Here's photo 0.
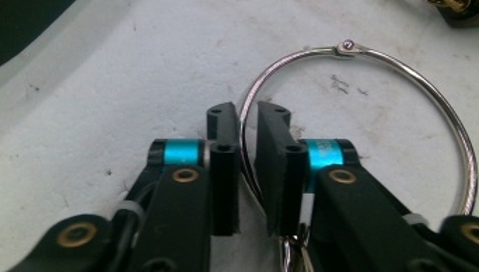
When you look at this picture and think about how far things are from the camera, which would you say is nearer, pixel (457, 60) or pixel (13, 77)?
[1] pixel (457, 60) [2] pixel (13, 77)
2
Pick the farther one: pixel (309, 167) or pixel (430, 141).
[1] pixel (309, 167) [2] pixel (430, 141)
2
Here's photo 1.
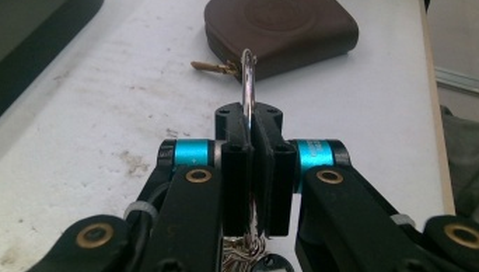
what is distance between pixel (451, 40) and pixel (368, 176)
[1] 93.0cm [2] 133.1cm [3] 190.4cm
2
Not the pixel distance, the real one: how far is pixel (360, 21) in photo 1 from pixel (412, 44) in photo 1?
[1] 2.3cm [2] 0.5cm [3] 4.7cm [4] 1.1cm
3
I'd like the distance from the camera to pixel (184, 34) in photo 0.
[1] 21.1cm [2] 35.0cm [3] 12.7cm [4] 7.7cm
3
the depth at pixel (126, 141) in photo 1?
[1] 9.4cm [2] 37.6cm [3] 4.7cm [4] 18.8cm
4
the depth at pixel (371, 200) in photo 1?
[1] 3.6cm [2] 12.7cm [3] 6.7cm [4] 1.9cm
3
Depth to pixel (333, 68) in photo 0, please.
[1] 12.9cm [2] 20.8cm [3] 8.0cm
1
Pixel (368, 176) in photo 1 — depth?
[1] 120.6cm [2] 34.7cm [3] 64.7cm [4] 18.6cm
4
